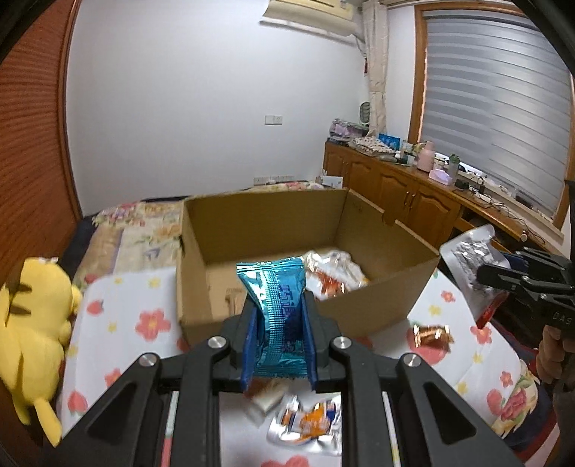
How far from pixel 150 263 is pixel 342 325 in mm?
784

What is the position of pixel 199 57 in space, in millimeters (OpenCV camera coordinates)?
(-714, -1462, 1378)

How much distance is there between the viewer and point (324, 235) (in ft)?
1.517

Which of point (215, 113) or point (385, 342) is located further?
point (215, 113)

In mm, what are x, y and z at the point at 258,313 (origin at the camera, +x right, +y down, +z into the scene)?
(-14, 38, 105)

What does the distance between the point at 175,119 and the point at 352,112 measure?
180.3 centimetres

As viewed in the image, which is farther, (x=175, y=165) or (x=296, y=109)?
(x=296, y=109)

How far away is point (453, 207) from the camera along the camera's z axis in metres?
1.127

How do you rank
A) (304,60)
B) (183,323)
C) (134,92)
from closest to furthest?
(183,323)
(134,92)
(304,60)

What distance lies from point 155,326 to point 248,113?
6.520ft

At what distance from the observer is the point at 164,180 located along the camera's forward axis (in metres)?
1.811

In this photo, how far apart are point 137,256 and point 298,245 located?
2.250ft

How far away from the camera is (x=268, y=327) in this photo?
0.104 metres

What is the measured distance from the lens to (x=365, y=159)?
179.4 centimetres

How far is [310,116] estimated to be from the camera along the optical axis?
6.799 feet

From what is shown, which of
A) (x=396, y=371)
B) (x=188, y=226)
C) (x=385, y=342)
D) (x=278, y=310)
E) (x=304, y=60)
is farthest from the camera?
(x=304, y=60)

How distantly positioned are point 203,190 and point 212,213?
184.3cm

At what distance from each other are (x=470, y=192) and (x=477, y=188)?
2.68 inches

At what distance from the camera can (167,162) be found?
5.712 ft

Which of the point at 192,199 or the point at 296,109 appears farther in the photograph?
the point at 296,109

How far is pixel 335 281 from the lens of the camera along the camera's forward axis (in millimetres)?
352

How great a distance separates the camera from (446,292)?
36.8 centimetres

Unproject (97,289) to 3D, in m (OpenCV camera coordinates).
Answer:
(-0.328, 0.096, 0.288)
